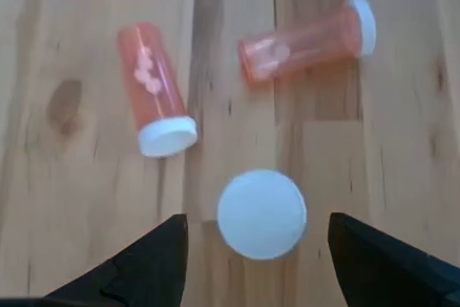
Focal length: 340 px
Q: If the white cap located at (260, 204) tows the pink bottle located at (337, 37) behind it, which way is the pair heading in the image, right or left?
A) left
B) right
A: A)
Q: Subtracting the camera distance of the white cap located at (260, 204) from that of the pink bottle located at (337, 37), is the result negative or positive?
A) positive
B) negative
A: A)
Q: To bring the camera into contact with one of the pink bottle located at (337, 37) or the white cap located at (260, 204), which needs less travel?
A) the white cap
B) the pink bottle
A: A)
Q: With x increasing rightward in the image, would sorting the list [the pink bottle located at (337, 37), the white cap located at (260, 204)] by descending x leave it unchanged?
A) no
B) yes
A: B)
